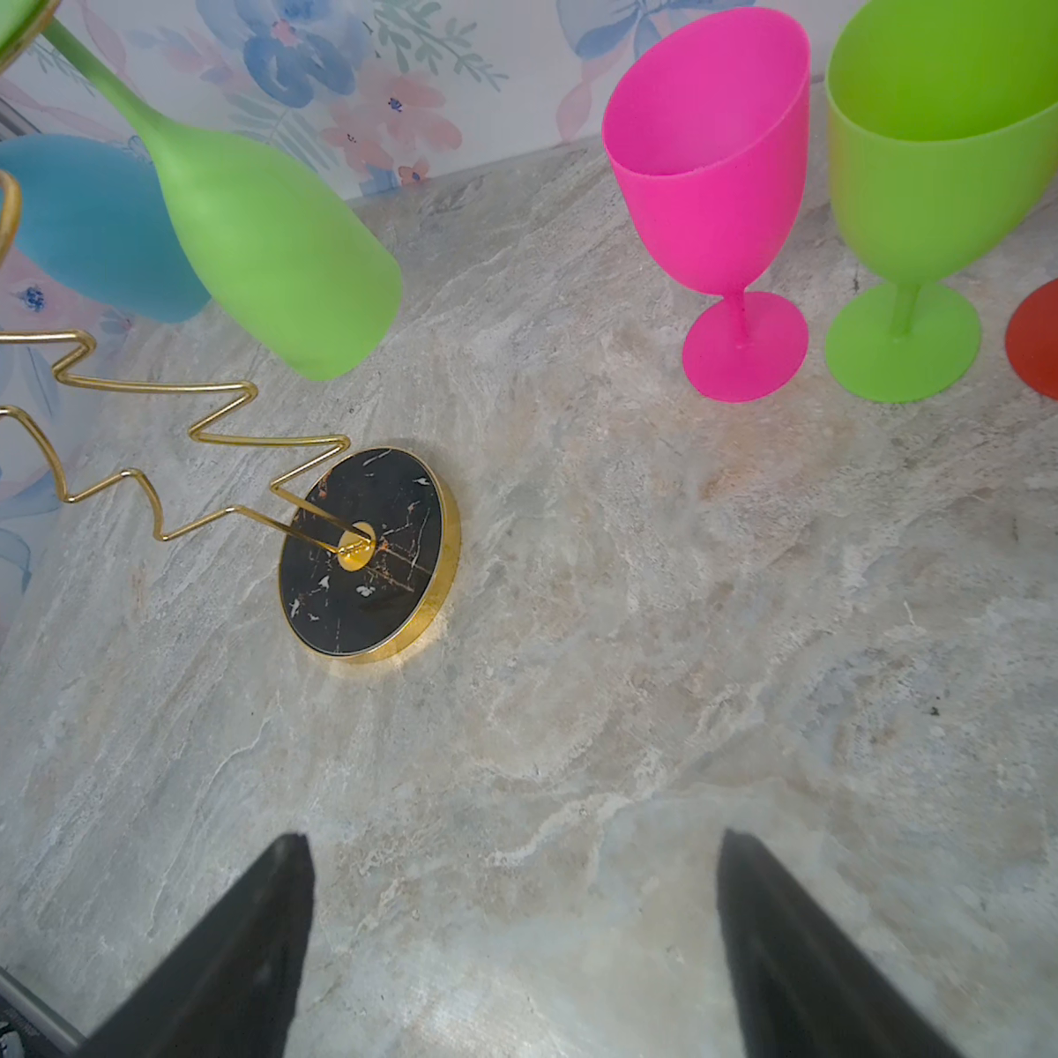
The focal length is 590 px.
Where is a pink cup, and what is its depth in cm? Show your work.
Position in the image: (708, 112)
Edges: (626, 204), (799, 205)
Apparent span = √((799 − 626)² + (205 − 204)²) = 173 px
Real span ≈ 7.4 cm
Depth = focal length × real span ÷ apparent span = 590 × 7.4 ÷ 173 = 25.2 cm
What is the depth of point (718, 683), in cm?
32.4
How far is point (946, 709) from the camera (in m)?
0.28
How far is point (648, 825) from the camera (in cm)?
31.7
